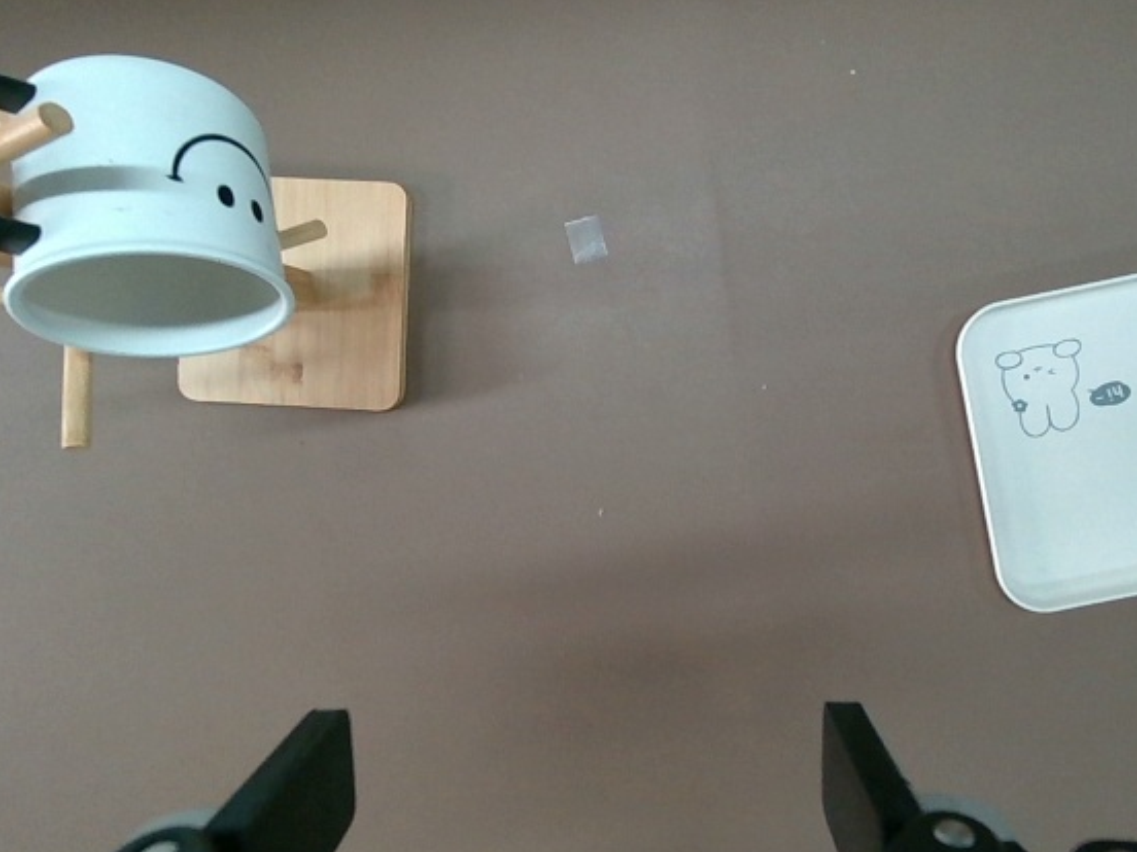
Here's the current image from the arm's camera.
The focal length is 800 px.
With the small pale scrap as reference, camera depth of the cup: closer.
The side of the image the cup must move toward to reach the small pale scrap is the right.
